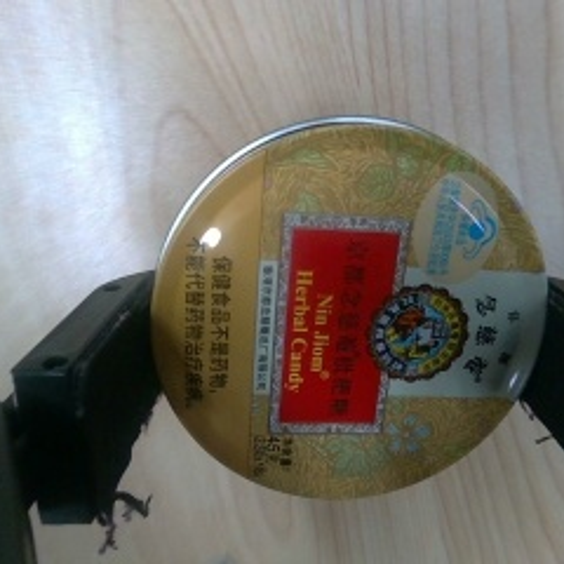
Operator: Grasp planning: width of the round gold candy tin seen at column 351, row 287? Roughly is fine.
Robot: 7 cm or so.
Operator: For this image, determine the depth of the round gold candy tin seen at column 351, row 287. Roughly is fine.
Robot: Somewhere near 8 cm.
